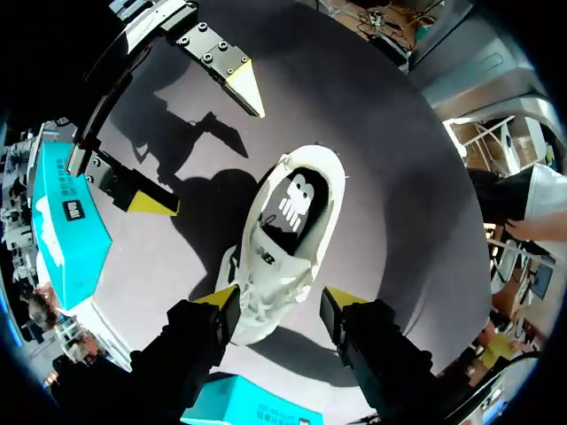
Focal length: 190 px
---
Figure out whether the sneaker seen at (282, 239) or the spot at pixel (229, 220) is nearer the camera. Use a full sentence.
Comparing the spot at pixel (229, 220) and the sneaker seen at (282, 239), the smaller distance from the camera belongs to the sneaker seen at (282, 239).

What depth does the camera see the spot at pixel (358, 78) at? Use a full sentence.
The camera is separated from the spot at pixel (358, 78) by 21.6 centimetres.

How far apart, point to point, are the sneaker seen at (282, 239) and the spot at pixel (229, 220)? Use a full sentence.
The segment joining the sneaker seen at (282, 239) and the spot at pixel (229, 220) has a length of 8.8 centimetres.

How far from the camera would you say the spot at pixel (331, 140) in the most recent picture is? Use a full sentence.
The spot at pixel (331, 140) in the most recent picture has a depth from the camera of 23.4 centimetres.

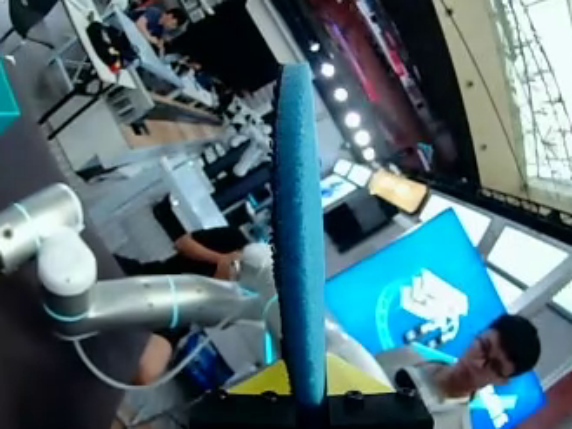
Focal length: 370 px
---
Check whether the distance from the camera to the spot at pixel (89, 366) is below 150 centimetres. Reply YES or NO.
YES

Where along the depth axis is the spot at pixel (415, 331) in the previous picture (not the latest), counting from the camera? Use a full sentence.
The spot at pixel (415, 331) in the previous picture (not the latest) sits 27.0 centimetres from the camera.

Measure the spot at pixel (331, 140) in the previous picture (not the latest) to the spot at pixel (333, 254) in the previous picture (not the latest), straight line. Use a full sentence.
The spot at pixel (333, 254) in the previous picture (not the latest) lies at a distance from the spot at pixel (331, 140) in the previous picture (not the latest) of about 15.9 centimetres.

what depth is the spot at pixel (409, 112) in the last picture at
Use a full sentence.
The camera is separated from the spot at pixel (409, 112) in the last picture by 642.5 centimetres.

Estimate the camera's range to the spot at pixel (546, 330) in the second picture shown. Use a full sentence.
Seen from the camera, the spot at pixel (546, 330) in the second picture shown lies at a depth of 209.0 centimetres.

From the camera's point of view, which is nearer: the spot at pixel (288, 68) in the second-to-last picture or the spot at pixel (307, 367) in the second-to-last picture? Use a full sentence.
The spot at pixel (288, 68) in the second-to-last picture and the spot at pixel (307, 367) in the second-to-last picture differ in depth, and the closer of them is the spot at pixel (288, 68) in the second-to-last picture.

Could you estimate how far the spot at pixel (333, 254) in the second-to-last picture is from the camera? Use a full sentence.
The image puts the spot at pixel (333, 254) in the second-to-last picture at a depth of 25.6 centimetres.

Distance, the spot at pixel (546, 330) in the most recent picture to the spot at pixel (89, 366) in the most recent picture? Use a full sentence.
The straight-line distance between the spot at pixel (546, 330) in the most recent picture and the spot at pixel (89, 366) in the most recent picture is 276.5 centimetres.

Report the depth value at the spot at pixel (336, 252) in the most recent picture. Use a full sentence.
The image puts the spot at pixel (336, 252) in the most recent picture at a depth of 588.2 centimetres.

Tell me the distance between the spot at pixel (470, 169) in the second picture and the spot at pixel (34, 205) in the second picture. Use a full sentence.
The estimated distance from the spot at pixel (34, 205) in the second picture to the spot at pixel (470, 169) in the second picture is 687.6 centimetres.

